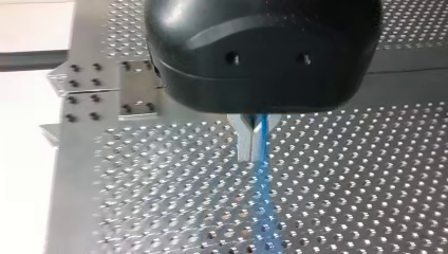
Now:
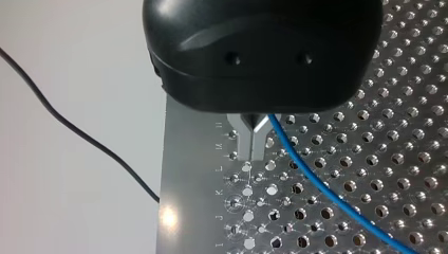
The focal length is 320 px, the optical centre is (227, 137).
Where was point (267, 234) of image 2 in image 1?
out of view
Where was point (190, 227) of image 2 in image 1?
out of view
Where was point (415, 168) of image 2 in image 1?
out of view
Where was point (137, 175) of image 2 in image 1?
out of view
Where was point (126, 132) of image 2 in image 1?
out of view
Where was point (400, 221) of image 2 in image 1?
out of view
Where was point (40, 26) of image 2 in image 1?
out of view
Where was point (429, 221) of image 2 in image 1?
out of view
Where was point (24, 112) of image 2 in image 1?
out of view
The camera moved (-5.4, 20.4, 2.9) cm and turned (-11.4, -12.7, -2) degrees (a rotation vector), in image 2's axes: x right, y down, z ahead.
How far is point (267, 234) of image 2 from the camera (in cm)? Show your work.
Match in image 1: out of view, so can't triangulate
Estimated depth ≈ 24.6 cm
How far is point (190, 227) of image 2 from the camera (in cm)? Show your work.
Match in image 1: out of view, so can't triangulate
Estimated depth ≈ 25.4 cm
